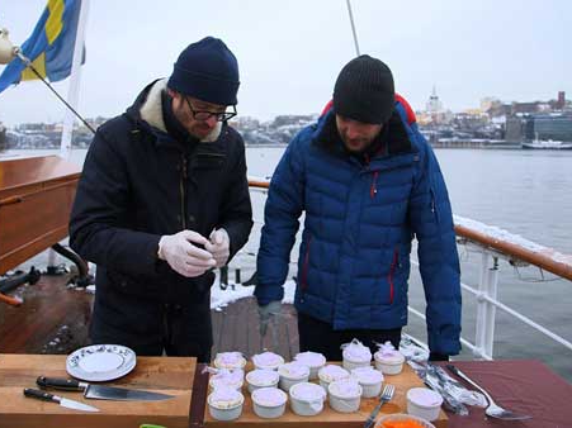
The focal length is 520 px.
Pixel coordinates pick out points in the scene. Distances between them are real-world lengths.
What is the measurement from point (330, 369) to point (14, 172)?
8.40ft

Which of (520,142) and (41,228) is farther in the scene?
(520,142)

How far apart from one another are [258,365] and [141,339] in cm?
47

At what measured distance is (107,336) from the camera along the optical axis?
145 cm

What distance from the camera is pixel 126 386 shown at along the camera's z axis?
1019 mm

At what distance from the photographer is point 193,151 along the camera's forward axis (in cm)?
142

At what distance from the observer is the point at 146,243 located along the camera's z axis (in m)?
1.22

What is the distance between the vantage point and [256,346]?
302 cm

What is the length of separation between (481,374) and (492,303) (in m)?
1.16

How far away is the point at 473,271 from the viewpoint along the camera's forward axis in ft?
36.4

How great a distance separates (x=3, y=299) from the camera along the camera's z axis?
73.8 inches

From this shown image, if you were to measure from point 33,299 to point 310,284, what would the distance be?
2728 mm

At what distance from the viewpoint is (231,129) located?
5.20 feet

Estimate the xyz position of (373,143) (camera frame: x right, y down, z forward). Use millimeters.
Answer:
(259, -209, 1549)

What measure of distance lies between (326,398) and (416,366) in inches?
11.5

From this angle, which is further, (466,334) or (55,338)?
(466,334)

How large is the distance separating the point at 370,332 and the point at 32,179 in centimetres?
218

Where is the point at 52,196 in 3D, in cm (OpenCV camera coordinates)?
(-134, -10, 291)

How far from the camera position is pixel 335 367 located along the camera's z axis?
116 centimetres

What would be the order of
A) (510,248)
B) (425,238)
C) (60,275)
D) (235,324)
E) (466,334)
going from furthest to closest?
(466,334) > (60,275) > (235,324) > (510,248) > (425,238)

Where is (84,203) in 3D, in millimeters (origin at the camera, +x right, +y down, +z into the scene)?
(-514, -28, 1301)

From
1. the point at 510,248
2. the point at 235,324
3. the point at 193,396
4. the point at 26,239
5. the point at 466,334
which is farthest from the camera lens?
the point at 466,334

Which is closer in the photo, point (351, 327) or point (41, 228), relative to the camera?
point (351, 327)
